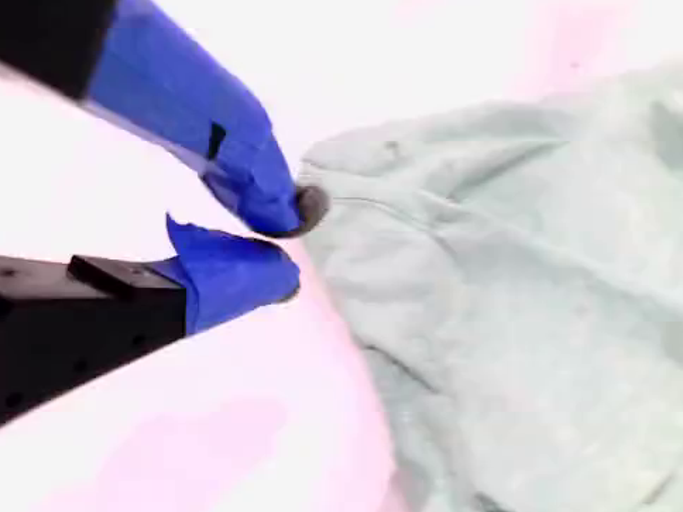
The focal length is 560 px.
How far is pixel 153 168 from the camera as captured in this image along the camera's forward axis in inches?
10.84

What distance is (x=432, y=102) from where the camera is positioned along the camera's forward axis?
225mm

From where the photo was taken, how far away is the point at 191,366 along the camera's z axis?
220mm

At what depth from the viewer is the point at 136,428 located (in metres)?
0.219

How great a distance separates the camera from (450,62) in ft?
0.750

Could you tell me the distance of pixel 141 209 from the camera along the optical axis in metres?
0.267

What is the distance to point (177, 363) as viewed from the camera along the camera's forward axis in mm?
223

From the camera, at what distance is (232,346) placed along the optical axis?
216 mm

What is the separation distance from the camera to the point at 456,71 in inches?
8.89
